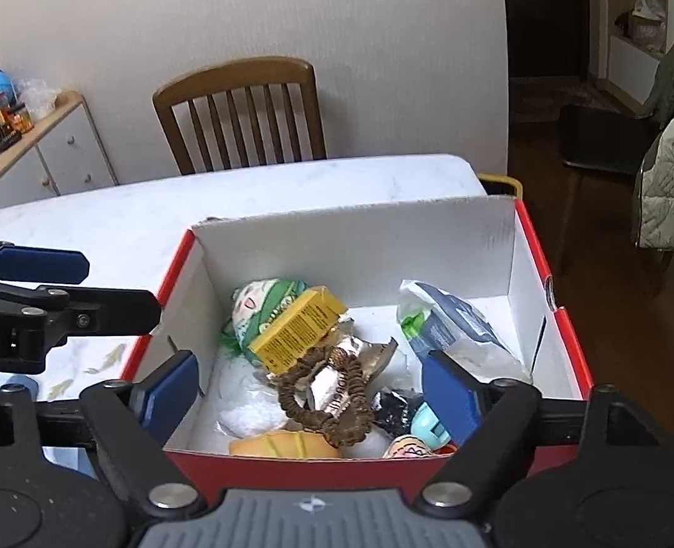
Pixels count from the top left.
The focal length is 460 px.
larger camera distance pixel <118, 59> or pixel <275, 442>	pixel <118, 59>
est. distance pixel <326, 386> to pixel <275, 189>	36.0 cm
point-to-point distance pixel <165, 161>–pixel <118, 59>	36.8 cm
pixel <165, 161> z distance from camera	139.8 cm
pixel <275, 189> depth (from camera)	62.4 cm
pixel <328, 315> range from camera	37.2 cm
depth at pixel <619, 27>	215.8 cm
